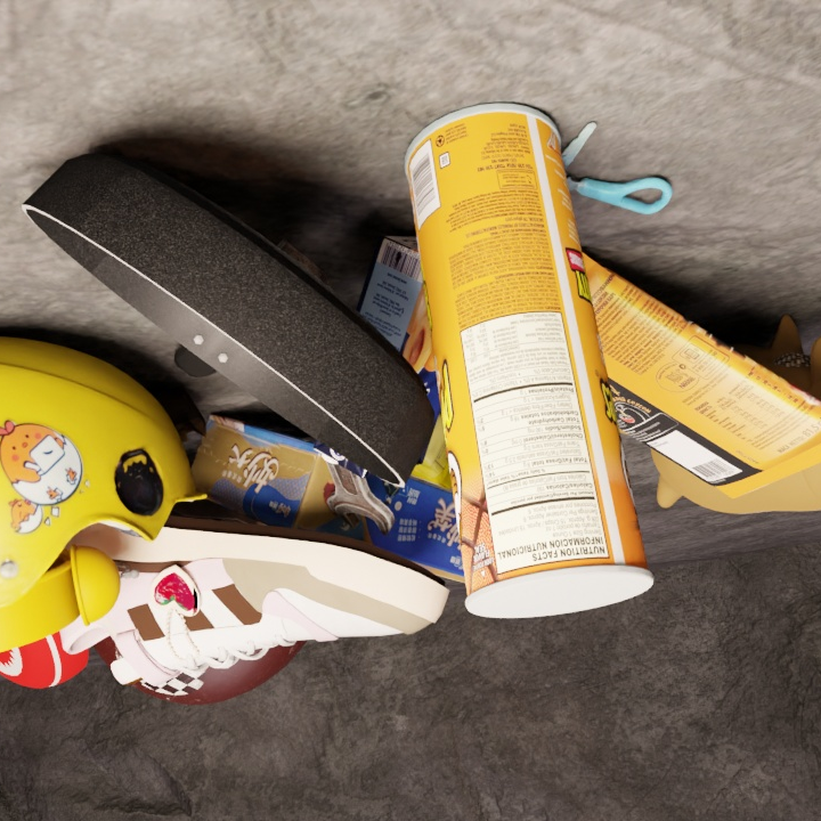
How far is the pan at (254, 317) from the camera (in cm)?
54.1
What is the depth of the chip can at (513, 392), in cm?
45.9
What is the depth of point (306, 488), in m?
0.821
